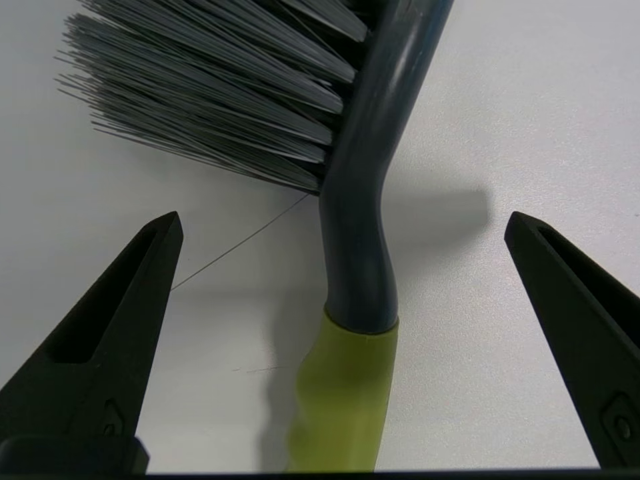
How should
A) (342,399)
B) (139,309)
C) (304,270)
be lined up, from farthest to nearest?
(304,270) → (342,399) → (139,309)

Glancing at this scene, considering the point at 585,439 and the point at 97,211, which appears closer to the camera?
the point at 97,211

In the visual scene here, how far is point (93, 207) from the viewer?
136mm

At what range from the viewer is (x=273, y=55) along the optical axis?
95 mm

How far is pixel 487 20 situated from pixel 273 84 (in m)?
0.07

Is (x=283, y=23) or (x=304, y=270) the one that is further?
(x=304, y=270)

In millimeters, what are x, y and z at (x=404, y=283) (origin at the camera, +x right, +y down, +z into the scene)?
(28, 15, 143)

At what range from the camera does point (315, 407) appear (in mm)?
126

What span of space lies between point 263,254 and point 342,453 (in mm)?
65

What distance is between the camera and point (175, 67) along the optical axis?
98 millimetres

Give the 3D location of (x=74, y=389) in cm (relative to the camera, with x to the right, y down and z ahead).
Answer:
(-3.8, 2.3, 6.6)

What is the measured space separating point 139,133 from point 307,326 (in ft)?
0.26

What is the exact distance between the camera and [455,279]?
143 millimetres

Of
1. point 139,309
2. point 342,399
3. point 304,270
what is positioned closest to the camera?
point 139,309

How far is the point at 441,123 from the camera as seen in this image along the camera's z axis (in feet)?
0.43

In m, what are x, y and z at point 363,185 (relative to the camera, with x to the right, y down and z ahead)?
(0.010, -0.013, 0.105)

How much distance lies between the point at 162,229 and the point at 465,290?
9.8 centimetres

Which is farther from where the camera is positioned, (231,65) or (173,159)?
(173,159)

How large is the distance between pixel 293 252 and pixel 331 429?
5.5 cm

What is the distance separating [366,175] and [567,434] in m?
0.13

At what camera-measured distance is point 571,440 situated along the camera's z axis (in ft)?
0.52

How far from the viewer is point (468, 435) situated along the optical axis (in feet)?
0.52

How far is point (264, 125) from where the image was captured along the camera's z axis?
0.10 meters
